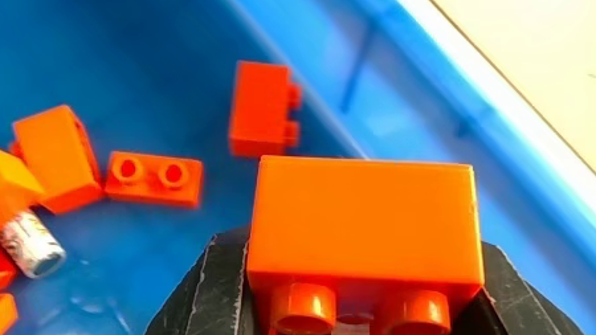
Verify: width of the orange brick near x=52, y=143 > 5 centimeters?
no
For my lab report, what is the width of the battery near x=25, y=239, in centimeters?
1.4 centimeters
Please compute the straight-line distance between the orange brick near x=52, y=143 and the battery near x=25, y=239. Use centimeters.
3.2 centimeters
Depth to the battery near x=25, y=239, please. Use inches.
6.4 inches
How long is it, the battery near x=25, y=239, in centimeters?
2.0 centimeters
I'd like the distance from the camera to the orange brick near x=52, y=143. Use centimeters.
17.0 centimeters
